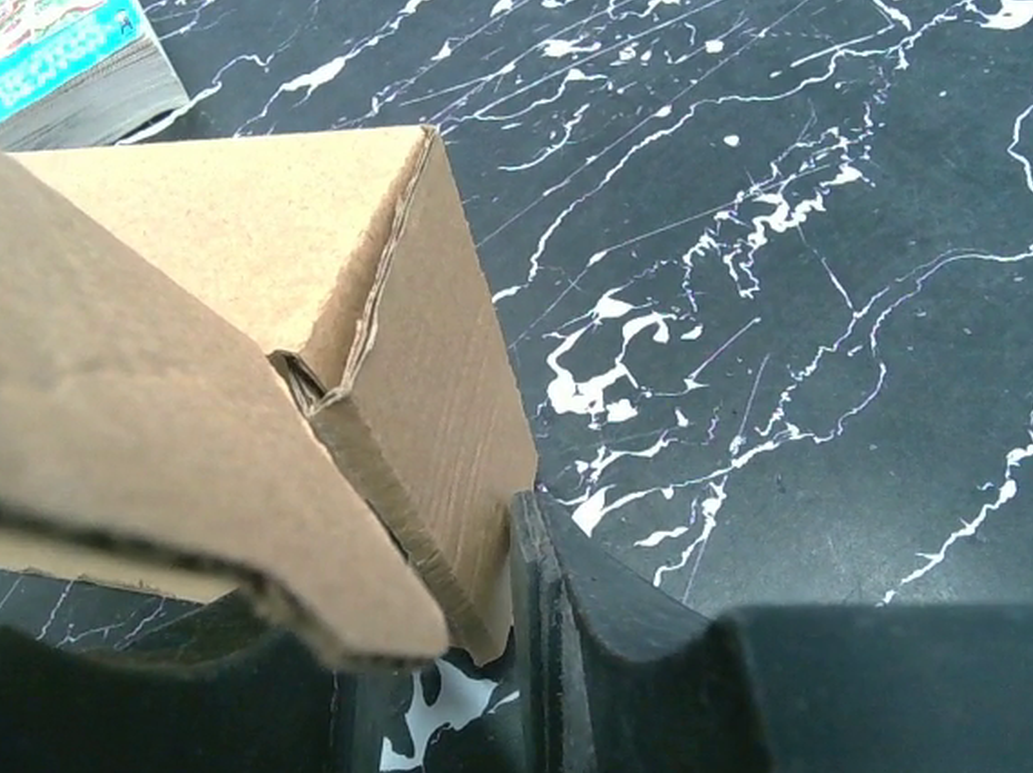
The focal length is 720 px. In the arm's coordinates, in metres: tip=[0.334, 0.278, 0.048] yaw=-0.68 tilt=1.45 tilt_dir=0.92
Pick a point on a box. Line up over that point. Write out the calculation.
Box: at (320, 240)
Going straight down, the gripper lands at: (454, 508)
Gap right in the image ≈ 0.000 m
Gap up in the image ≈ 0.004 m
Image right, in the arm's axes = (cos(yaw), sin(yaw)) = (cos(-0.68), sin(-0.68)) = (0.778, -0.629)
Image up, in the arm's axes = (-sin(yaw), cos(yaw)) = (0.629, 0.778)
Move = gap right × image right + gap up × image up = 0.000 × (0.778, -0.629) + 0.004 × (0.629, 0.778) = (0.003, 0.003) m
Goal = tip + move = (0.334, 0.278) + (0.003, 0.003) = (0.337, 0.281) m
Distance to move = √(0.003² + 0.003²) = 0.004 m
Lined up to begin with (within 0.02 m)? 0.004 < 0.02, so yes
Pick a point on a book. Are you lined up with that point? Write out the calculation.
Book: at (39, 66)
Going straight down, the gripper lands at: (454, 508)
Gap right in the image ≈ -0.176 m
Gap up in the image ≈ 0.215 m
Image right, in the arm's axes = (cos(yaw), sin(yaw)) = (cos(-0.68), sin(-0.68)) = (0.778, -0.629)
Image up, in the arm's axes = (-sin(yaw), cos(yaw)) = (0.629, 0.778)
Move = gap right × image right + gap up × image up = -0.176 × (0.778, -0.629) + 0.215 × (0.629, 0.778) = (-0.002, 0.278) m
Goal = tip + move = (0.334, 0.278) + (-0.002, 0.278) = (0.332, 0.556) m
Distance to move = √((-0.002)² + 0.278²) = 0.278 m
Lined up (within 0.02 m)? 0.278 ≥ 0.02, so no
